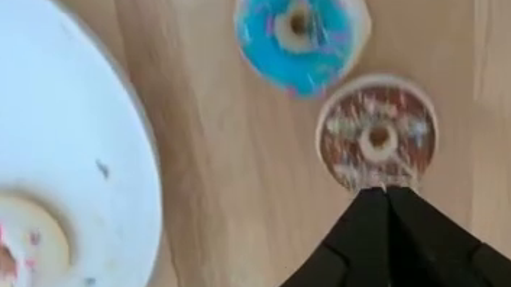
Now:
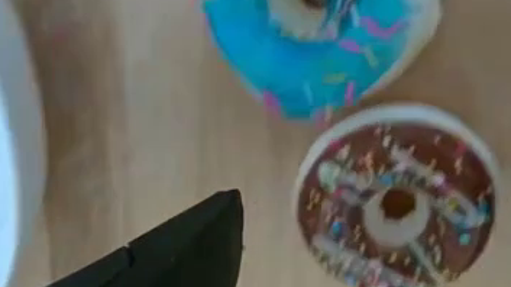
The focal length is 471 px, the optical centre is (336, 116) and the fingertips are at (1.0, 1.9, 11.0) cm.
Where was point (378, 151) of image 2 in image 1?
[356, 104]
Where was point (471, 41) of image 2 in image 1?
[393, 30]
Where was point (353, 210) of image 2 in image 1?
[353, 144]
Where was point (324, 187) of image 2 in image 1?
[332, 133]
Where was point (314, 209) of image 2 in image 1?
[330, 148]
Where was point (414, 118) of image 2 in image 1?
[371, 82]
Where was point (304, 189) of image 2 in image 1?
[322, 138]
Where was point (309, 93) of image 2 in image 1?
[311, 80]
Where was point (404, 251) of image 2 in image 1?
[389, 161]
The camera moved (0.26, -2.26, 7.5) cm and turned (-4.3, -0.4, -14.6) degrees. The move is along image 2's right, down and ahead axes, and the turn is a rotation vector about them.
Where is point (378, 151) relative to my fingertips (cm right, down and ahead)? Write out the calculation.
Match in image 1: (356, 104)
Lens distortion: small
With the camera's turn undone = (356, 104) rotated by (4.3, 0.4, 14.6) degrees = (366, 75)
Shift in y = 75 - 151 = -76 px
Pixels from centre = 75 - 116 = -41 px
Depth = (focal length * move down - pixels from centre * move ahead) / shift = (471 * (-2.26) - (-41) * 7.5) / (-76) = (-1064.46 - (-307.5)) / (-76) = -756.96 / (-76) = 10.0 cm
Right of the camera = (x - centre x) * depth / focal length = (378 - 336) * 10.0 / 471 = 0.9 cm
Down from the camera = (y - centre y) * depth / focal length = (151 - 116) * 10.0 / 471 = 0.7 cm
From the fingertips = (right, down, depth) - fingertips = (0.9, 0.7, 10.0) - (1.0, 1.9, 11.0) = (-0.1, -1.2, -1.0) cm
Between the fingers? maybe
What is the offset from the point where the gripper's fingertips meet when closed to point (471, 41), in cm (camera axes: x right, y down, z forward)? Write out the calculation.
Match in image 1: (393, 30)
Lens distortion: small
With the camera's turn undone = (393, 30) rotated by (4.3, 0.4, 14.6) degrees = (422, 11)
Shift in x = 422 - 471 = -49 px
Pixels from centre = 422 - 336 = 86 px
Depth = (focal length * move right - pixels from centre * move ahead) / shift = (471 * 0.26 - 86 * 7.5) / (-49) = (122.46 - 645) / (-49) = -522.54 / (-49) = 10.7 cm
Right of the camera = (x - centre x) * depth / focal length = (471 - 336) * 10.7 / 471 = 3.1 cm
Down from the camera = (y - centre y) * depth / focal length = (41 - 116) * 10.7 / 471 = -1.7 cm
From the fingertips = (right, down, depth) - fingertips = (3.1, -1.7, 10.7) - (1.0, 1.9, 11.0) = (2.1, -3.6, -0.3) cm
Between the fingers? no
